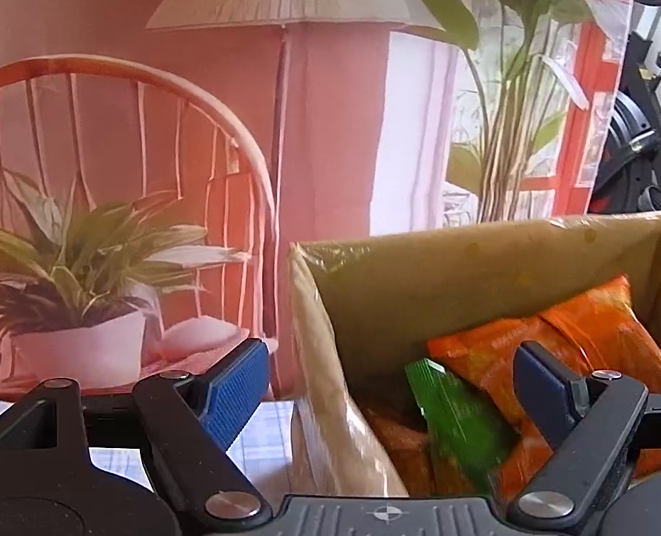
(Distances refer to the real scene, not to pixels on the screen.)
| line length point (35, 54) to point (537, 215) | 61.6 centimetres |
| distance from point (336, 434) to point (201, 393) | 9.7 centimetres |
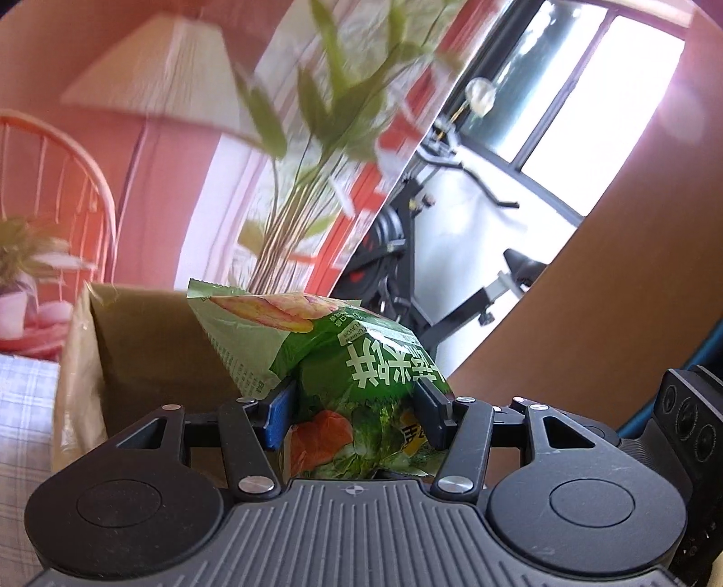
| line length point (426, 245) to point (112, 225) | 143.5 centimetres |
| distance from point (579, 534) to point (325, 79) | 53.4 centimetres |
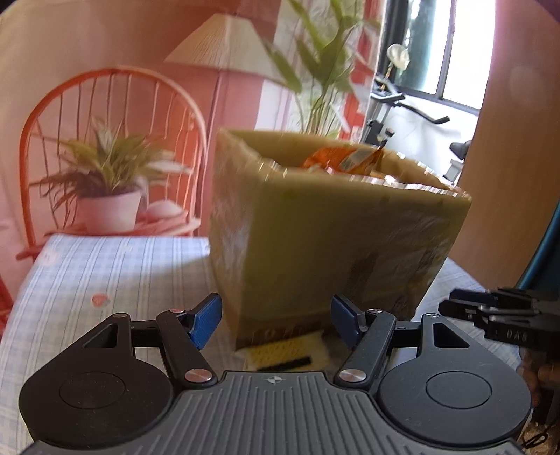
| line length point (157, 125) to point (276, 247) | 39.4 centimetres |
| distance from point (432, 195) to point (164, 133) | 46.6 centimetres |
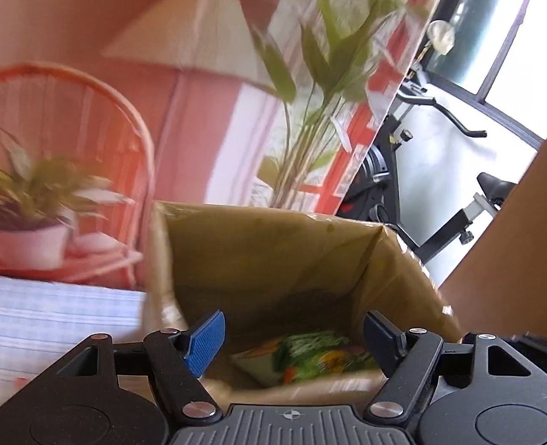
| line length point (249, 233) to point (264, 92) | 28.4 centimetres |
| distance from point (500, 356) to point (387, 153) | 140.7 centimetres |
